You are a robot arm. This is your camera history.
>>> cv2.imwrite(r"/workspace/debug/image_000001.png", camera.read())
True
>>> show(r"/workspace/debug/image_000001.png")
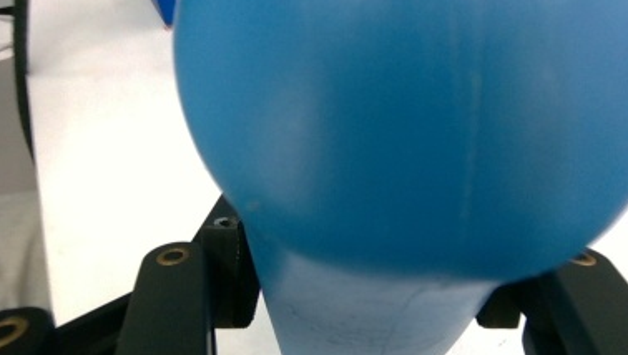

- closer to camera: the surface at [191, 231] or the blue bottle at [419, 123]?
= blue bottle at [419, 123]
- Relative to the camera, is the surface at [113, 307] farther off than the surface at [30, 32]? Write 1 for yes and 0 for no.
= 0
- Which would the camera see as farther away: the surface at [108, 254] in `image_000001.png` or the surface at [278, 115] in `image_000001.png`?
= surface at [108, 254] in `image_000001.png`
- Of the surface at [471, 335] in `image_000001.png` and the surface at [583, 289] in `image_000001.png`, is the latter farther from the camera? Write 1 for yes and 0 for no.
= 0
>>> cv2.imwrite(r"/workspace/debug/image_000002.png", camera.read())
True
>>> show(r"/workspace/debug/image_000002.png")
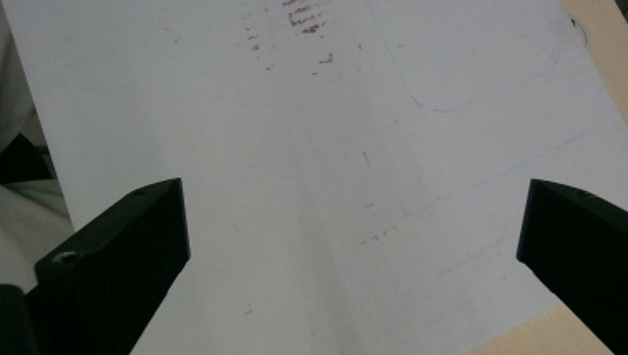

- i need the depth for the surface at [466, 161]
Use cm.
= 32.6
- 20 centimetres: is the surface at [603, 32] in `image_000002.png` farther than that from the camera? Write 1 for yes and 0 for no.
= 1
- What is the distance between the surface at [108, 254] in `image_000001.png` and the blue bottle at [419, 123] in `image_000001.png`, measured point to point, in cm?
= 25.6
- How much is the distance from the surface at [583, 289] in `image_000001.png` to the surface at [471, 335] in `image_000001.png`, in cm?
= 16.9
